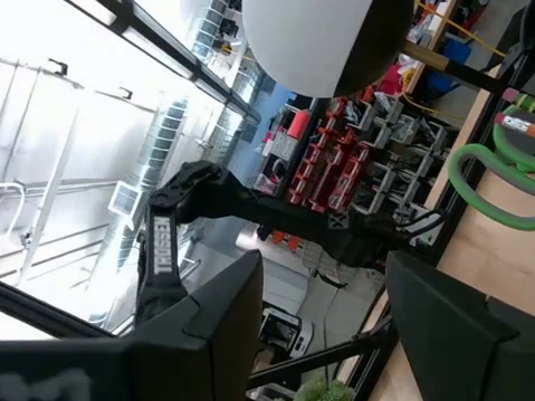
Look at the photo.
In the gripper's frame of reference, is the pencil seen at column 524, row 101 up or down from the jaws' axis, and how much? (Unit: centimetres) No need to be exact.
4 centimetres up

How far should the end effector advance along its axis to be level with the pencil seen at column 524, row 101? (Unit: centimetres) No need to be exact.
10 centimetres

Side offset from my fingertips to the pencil seen at column 524, row 101? (Unit: centimetres) No need to be exact.
12 centimetres right

